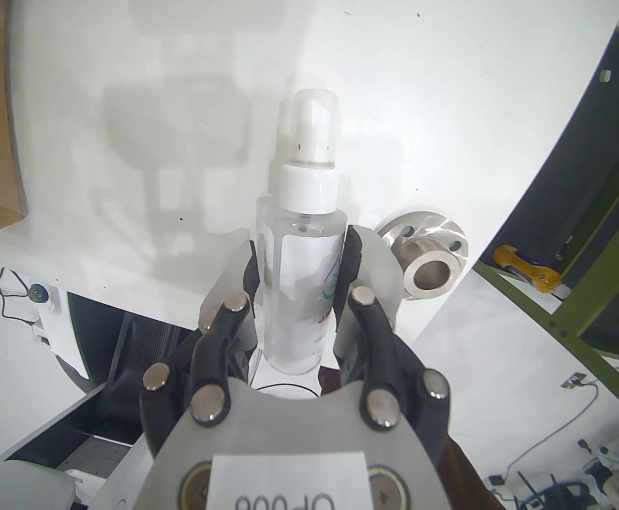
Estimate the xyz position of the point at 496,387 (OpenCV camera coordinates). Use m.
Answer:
(1.040, 0.732, 1.132)

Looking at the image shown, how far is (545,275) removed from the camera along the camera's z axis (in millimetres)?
544

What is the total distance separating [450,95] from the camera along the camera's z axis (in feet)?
0.34

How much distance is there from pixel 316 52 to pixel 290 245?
0.09m

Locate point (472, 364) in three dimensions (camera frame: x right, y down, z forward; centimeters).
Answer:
(83.8, 56.0, 106.4)

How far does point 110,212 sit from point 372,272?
0.511 feet

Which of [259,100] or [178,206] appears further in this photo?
[178,206]

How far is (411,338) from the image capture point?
6.74 inches

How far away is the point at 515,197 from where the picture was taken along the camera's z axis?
0.402 ft

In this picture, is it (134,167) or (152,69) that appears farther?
(134,167)

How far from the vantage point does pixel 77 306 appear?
1.739 ft

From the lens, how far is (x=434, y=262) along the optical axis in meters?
0.12

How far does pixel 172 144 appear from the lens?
4.77 inches

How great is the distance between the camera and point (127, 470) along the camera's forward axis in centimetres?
41.1

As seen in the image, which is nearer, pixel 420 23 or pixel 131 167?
pixel 420 23

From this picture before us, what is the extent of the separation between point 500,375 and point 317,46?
1.61 m

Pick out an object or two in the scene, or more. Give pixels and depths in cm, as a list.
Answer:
- spray bottle [297,295]: 10.4 cm

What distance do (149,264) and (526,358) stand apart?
1631mm
